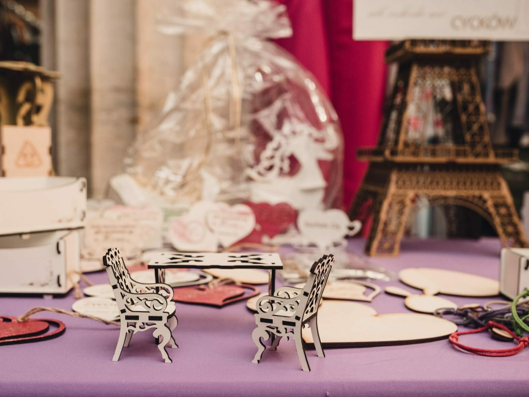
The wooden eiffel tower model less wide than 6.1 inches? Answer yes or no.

no

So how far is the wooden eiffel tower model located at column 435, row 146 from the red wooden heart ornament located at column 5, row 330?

23.9 inches

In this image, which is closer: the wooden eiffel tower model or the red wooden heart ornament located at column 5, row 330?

the red wooden heart ornament

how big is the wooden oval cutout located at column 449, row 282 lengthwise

4.3 inches

